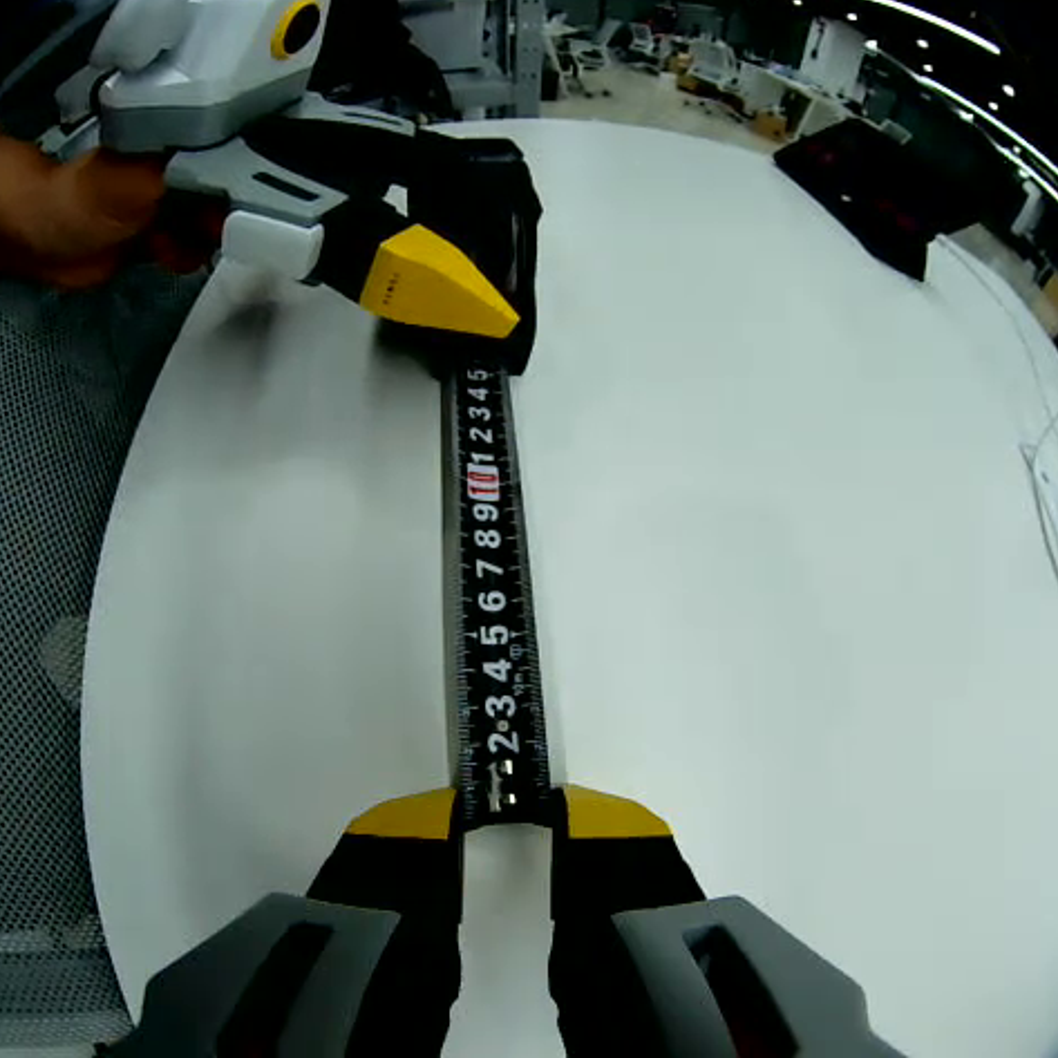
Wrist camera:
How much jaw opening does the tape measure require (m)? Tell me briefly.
I'd say 0.023 m.
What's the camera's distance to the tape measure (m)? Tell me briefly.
Roughly 0.109 m from the viewpoint.
